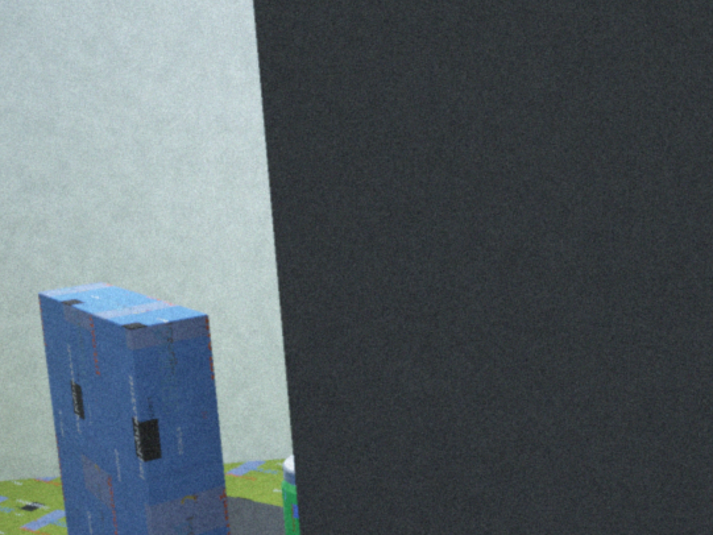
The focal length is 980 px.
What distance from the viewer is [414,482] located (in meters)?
0.413

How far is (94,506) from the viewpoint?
72.3cm

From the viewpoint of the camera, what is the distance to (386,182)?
0.396 m

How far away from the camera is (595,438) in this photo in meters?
0.351

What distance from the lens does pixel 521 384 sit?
36.8cm

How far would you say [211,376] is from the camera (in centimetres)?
63.2

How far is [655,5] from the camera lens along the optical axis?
0.310 m

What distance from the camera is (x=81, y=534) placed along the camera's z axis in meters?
0.766

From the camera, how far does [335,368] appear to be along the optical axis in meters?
0.433
